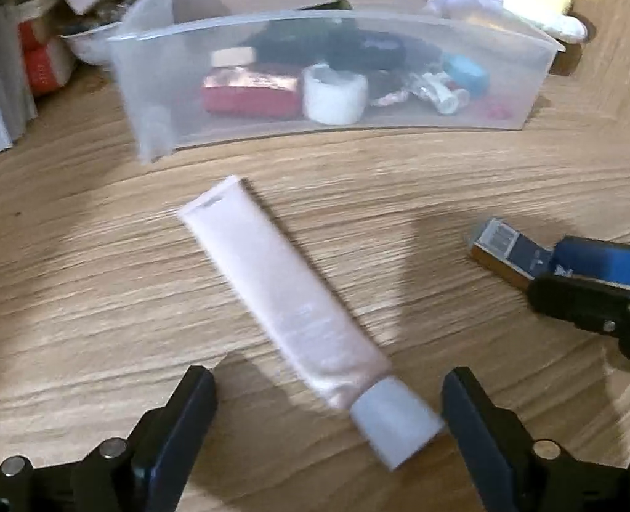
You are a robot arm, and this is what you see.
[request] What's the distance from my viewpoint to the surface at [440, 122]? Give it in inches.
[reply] It's about 9 inches away.
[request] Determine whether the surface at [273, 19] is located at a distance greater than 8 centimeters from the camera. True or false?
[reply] True.
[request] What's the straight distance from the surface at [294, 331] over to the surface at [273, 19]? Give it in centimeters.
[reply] Straight line: 14 centimeters.
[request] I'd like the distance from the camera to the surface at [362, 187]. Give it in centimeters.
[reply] The surface at [362, 187] sits about 19 centimeters away.
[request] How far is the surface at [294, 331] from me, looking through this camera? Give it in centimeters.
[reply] It's roughly 13 centimeters from the lens.
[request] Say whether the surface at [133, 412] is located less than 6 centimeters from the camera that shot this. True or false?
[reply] False.
